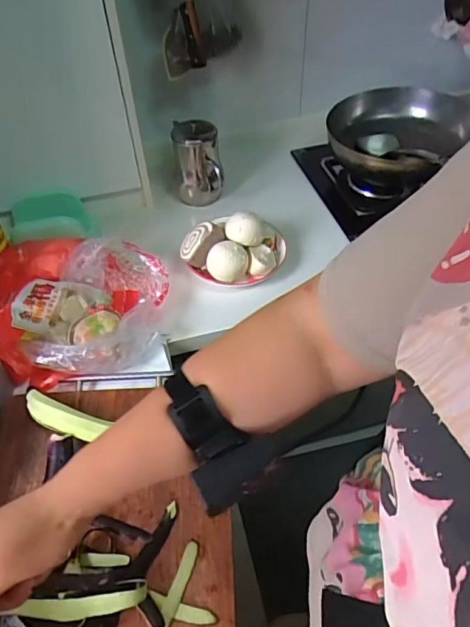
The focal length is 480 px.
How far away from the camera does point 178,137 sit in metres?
1.060

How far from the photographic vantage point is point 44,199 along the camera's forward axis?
105.9 cm

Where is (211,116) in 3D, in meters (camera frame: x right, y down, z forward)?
(-0.068, -0.570, 1.406)

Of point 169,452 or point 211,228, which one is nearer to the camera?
point 169,452

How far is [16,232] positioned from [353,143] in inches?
32.41

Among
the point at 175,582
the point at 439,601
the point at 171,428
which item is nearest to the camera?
the point at 439,601

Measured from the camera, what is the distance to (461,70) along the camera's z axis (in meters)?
1.264

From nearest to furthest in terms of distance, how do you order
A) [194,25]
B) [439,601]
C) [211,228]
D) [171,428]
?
1. [439,601]
2. [171,428]
3. [211,228]
4. [194,25]

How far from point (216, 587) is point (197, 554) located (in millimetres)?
43

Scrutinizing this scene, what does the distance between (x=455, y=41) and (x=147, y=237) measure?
893 mm

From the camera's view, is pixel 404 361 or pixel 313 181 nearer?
pixel 404 361

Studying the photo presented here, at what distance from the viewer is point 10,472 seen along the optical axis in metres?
0.701

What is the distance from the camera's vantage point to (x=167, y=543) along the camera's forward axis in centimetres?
61.0

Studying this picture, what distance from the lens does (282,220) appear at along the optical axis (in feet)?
3.544

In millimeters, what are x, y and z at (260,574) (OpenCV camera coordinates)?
(73, 738, 1371)

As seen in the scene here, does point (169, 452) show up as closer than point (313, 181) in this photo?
Yes

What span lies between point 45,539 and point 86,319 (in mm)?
497

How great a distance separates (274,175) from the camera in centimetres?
118.3

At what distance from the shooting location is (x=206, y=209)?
117.8cm

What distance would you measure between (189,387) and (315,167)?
97.6cm

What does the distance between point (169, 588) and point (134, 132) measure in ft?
2.955

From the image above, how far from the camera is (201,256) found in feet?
3.080

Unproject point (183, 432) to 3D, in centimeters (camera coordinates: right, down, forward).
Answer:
(-3.9, 9.0, 36.6)
